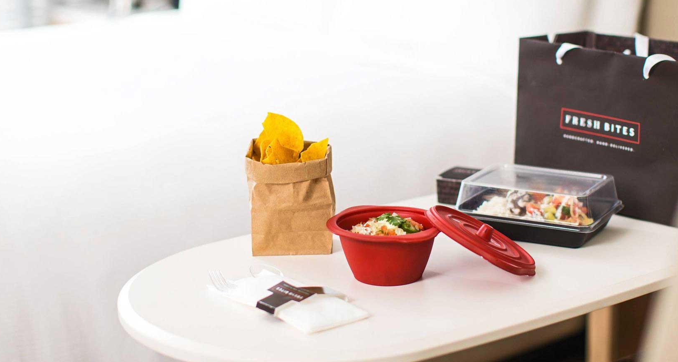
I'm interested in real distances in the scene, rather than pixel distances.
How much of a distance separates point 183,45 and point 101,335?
1.08 m

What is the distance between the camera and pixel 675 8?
5.79 ft

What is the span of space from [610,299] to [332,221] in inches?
12.7

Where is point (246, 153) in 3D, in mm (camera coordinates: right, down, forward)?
(-121, -36, 980)

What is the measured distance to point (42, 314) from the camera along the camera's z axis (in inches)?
42.5

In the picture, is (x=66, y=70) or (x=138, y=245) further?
(x=66, y=70)

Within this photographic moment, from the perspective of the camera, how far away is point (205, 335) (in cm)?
73

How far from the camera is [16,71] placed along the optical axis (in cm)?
172

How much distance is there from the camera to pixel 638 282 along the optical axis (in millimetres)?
847

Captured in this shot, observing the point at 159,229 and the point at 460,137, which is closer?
the point at 159,229

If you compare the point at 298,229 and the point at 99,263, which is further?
the point at 99,263

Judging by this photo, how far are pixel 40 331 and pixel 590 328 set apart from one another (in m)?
1.13

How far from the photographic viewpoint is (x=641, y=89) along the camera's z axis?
1.08 m

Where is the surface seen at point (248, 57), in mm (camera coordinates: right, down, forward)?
(-227, -307, 1849)

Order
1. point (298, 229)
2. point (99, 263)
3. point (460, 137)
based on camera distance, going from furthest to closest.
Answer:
point (460, 137)
point (99, 263)
point (298, 229)

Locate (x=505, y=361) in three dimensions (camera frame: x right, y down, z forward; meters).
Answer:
(0.37, 0.40, 1.65)

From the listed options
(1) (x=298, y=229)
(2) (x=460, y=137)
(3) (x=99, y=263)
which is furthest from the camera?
(2) (x=460, y=137)

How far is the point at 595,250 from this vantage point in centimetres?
95

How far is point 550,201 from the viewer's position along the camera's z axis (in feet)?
3.27

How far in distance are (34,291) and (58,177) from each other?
0.60 feet

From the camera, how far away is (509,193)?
1028 mm

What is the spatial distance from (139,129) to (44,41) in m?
0.98

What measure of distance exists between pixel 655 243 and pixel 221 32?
5.18 ft
